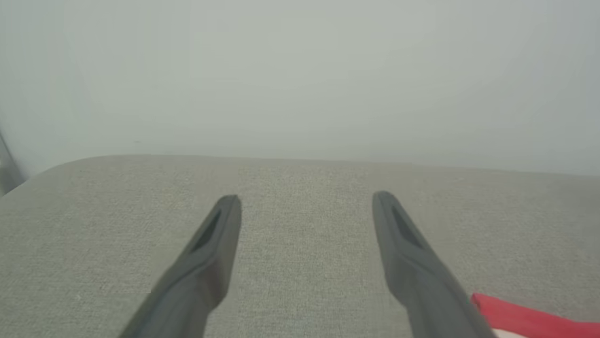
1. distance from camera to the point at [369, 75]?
58.5 cm
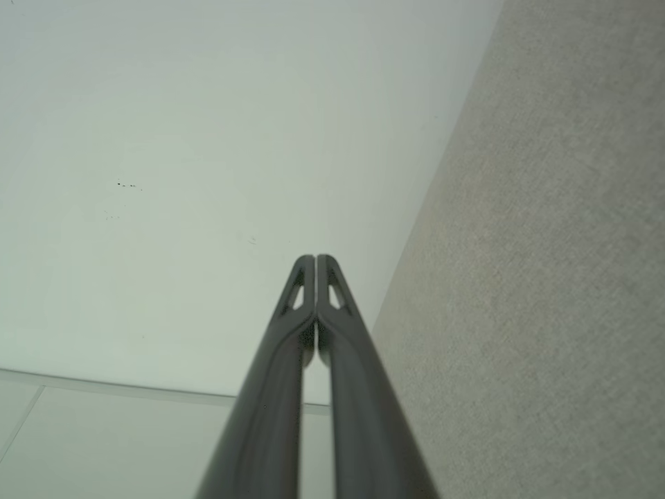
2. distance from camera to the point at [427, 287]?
35.8 cm
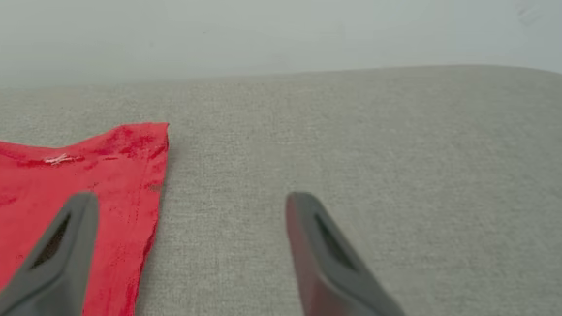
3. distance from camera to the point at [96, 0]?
54.1 cm
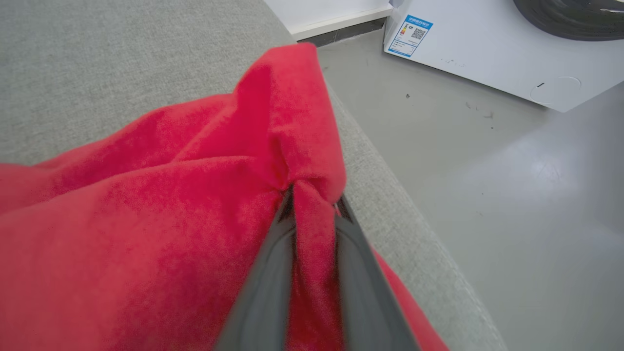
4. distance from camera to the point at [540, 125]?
61.8 cm
